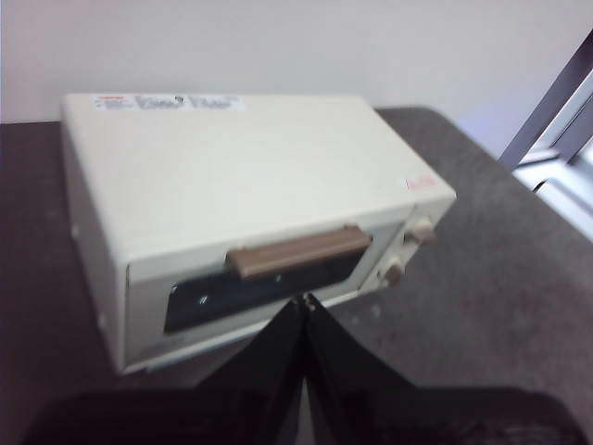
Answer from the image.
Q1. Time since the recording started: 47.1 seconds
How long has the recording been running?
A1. The recording has been running for 47.1 seconds.

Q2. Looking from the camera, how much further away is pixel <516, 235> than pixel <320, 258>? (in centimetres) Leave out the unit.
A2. 47.0

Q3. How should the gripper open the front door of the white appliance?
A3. Grip the bar handle and pull gently.

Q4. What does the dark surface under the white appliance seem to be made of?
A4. It looks like a dark, speckled stone or laminate.

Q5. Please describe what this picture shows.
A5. A white, box-shaped appliance like a toaster oven, with a brownish bar handle and two knobs on its front, sits on a dark surface by a pale wall, with a dark gripper at the bottom of the view.

